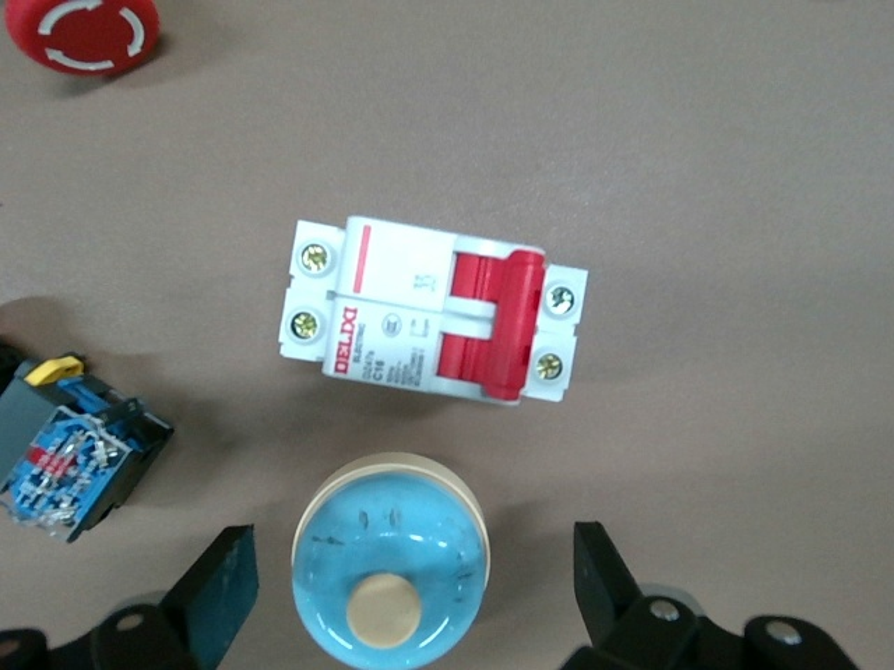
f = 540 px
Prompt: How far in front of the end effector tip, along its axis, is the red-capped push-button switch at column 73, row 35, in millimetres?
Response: 7 mm

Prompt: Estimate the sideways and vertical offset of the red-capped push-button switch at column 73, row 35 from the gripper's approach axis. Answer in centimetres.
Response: Left by 9.6 cm; up by 14.6 cm

